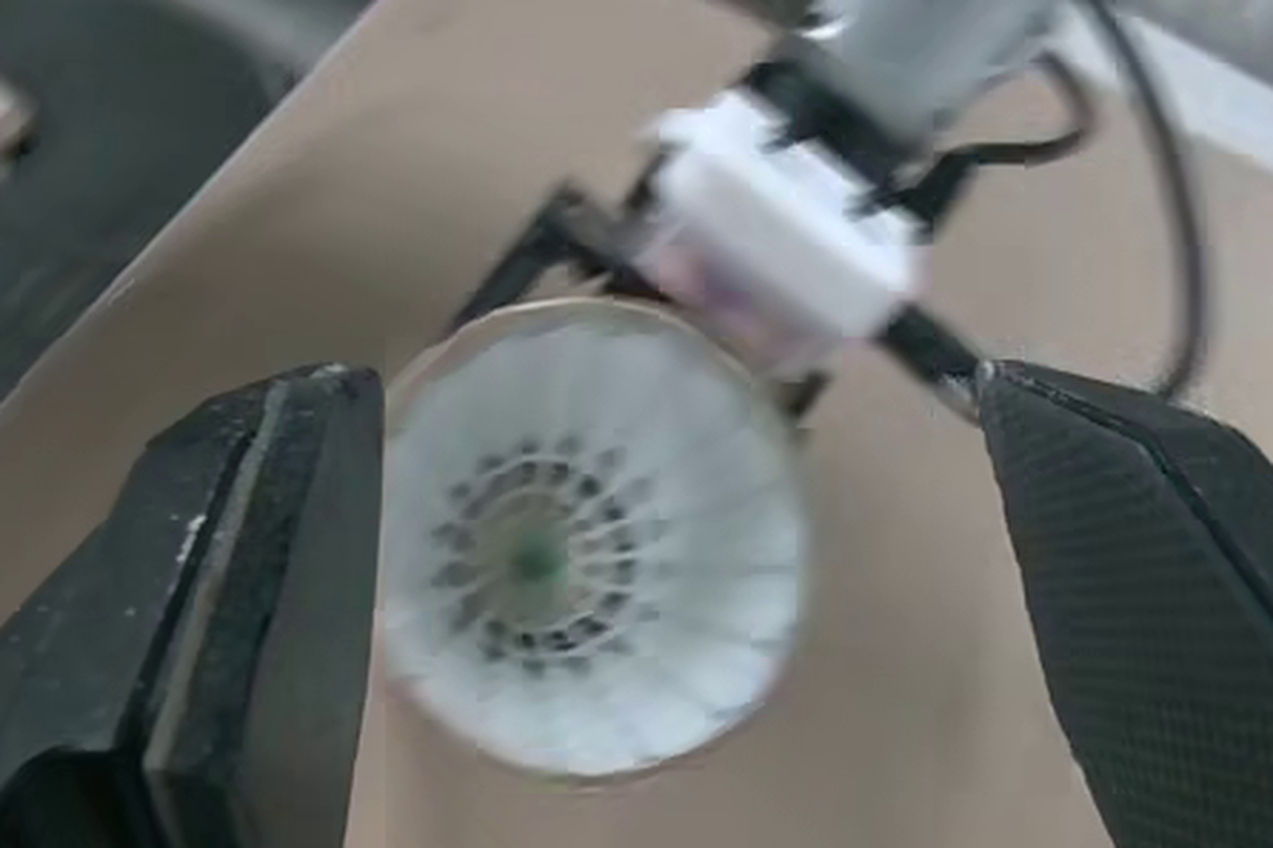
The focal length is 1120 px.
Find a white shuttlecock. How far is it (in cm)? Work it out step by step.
Pixel: (597, 521)
Endpoints: (596, 301), (596, 778)
Size in pixels = 778 - 301 = 477 px
Physical size: about 7.3 cm
Depth = focal length * physical size / size in pixels = 1120 * 7.3 / 477 = 17.1 cm
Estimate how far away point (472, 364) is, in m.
0.177
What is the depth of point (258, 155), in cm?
36.7
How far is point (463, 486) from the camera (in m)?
0.187
